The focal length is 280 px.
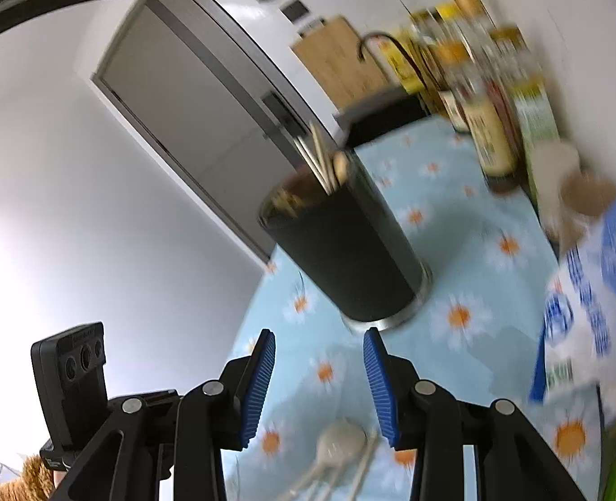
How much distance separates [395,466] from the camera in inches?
6.53

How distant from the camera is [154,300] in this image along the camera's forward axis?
4.237 feet

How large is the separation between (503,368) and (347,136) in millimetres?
910

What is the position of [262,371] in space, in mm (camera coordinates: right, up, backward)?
(-18, -46, -97)

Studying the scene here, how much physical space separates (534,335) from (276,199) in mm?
277

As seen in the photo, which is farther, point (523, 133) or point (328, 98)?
point (328, 98)

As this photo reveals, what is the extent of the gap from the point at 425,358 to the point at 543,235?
0.184 metres

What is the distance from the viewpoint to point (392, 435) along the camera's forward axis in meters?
0.065

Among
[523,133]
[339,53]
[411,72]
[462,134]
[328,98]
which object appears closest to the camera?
[523,133]

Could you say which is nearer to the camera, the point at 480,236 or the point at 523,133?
the point at 523,133

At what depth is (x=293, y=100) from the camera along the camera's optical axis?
1.132m

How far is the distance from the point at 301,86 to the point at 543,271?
3.851 feet

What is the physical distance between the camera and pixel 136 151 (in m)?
1.410

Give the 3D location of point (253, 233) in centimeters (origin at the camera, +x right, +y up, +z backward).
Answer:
(-35.9, 11.5, -181.1)

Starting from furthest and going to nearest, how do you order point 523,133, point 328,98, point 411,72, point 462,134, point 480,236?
point 328,98
point 411,72
point 462,134
point 480,236
point 523,133

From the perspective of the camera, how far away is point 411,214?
0.390m

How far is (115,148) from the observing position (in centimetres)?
128.5

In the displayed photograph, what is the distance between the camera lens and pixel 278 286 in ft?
1.581

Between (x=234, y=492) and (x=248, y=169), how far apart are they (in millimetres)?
1463

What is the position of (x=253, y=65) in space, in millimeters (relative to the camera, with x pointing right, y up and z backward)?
(-253, 847, -1035)

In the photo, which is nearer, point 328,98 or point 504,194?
point 504,194

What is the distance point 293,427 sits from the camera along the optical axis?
0.255m

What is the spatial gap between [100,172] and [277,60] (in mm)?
1110
